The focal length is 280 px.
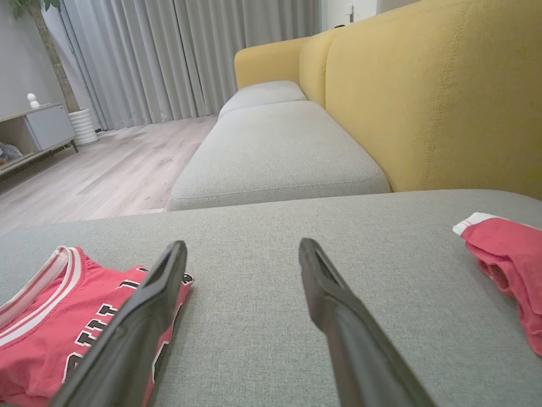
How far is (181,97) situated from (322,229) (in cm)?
366.6

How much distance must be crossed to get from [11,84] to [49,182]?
120.4 centimetres

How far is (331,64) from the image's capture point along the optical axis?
1417 mm

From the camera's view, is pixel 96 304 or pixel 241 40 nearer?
pixel 96 304

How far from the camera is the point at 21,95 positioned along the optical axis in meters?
2.419

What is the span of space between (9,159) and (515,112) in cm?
303.6

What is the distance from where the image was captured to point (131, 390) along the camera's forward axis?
0.181ft

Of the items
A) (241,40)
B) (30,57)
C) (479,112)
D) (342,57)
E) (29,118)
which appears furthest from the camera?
(241,40)

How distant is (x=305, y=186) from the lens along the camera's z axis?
2.168 ft

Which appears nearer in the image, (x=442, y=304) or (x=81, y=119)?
(x=442, y=304)

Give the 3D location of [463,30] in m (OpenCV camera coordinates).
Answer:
(0.321, -0.288, 0.510)

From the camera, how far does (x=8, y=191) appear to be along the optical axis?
1.909 meters

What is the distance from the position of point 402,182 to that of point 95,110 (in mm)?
4099

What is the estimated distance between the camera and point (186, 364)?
0.769 ft

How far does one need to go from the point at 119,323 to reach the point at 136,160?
2.417 m

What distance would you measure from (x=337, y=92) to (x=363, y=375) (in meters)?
1.367

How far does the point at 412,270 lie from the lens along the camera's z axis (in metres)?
0.321

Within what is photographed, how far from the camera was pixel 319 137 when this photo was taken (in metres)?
0.898

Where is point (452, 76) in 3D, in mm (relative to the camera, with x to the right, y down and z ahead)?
(315, -220, 531)

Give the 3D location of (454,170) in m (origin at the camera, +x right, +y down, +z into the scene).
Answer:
(0.358, -0.062, 0.588)

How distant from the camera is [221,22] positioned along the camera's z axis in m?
3.255

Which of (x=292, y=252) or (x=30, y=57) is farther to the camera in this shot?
(x=30, y=57)

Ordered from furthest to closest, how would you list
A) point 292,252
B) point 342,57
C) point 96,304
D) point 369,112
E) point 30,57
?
point 30,57 → point 342,57 → point 369,112 → point 292,252 → point 96,304
